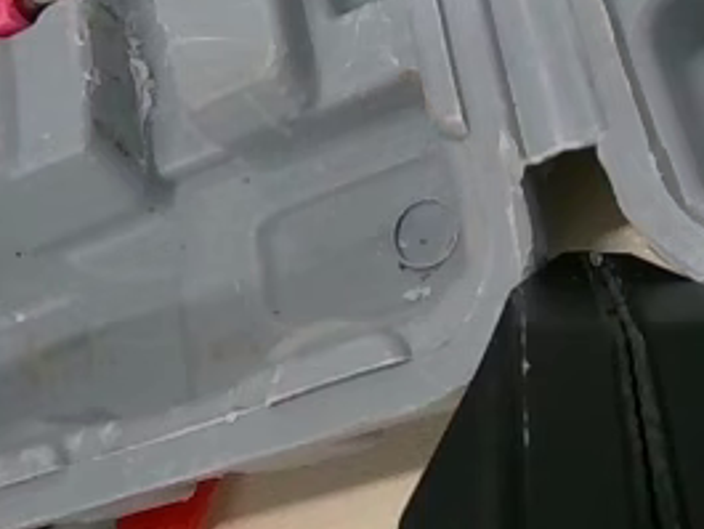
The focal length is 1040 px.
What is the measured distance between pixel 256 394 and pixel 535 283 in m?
0.031

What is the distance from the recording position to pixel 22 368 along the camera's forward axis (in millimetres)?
137

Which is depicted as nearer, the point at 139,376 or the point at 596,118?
the point at 596,118

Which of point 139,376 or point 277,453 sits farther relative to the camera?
point 139,376

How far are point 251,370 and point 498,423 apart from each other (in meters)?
0.056

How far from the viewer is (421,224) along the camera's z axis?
115 mm

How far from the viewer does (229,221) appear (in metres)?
0.129

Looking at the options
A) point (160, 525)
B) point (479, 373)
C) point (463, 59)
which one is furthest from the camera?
point (160, 525)

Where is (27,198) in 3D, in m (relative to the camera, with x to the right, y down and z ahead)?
(-0.039, -0.008, 0.135)

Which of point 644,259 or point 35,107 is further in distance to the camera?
point 35,107

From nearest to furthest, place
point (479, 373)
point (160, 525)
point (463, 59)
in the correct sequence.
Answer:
point (479, 373), point (463, 59), point (160, 525)

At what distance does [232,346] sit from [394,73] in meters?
0.037

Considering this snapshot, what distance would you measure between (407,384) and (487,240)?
1.5 cm

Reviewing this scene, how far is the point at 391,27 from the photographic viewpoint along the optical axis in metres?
0.114

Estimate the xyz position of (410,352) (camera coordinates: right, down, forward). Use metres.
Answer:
(0.005, 0.008, 0.098)

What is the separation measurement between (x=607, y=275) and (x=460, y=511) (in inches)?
1.26

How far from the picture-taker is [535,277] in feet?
0.299

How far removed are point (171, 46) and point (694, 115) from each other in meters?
0.063

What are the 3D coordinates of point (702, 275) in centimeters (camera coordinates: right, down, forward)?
(2.9, 0.1, 8.5)

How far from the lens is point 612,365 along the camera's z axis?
0.252ft

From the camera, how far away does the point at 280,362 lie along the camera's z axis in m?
0.106

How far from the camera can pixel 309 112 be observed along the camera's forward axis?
0.390 ft

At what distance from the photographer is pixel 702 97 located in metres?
0.099
